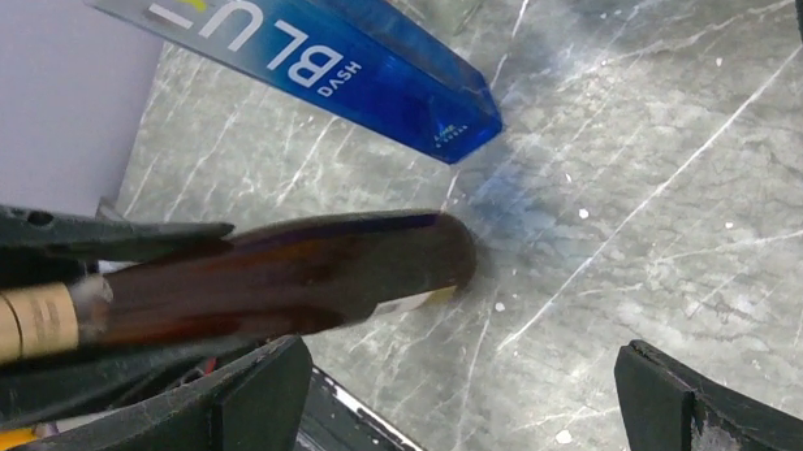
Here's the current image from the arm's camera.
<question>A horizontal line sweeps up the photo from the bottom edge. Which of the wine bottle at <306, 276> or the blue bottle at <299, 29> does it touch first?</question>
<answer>The wine bottle.</answer>
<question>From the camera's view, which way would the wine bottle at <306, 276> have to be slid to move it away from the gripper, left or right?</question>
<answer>Left.</answer>
